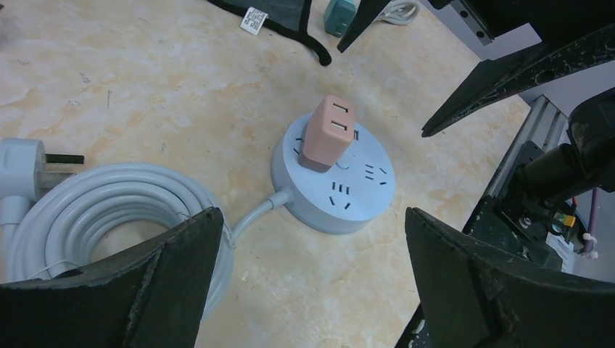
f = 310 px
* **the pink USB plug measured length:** 5.9 cm
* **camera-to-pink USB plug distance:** 21.4 cm
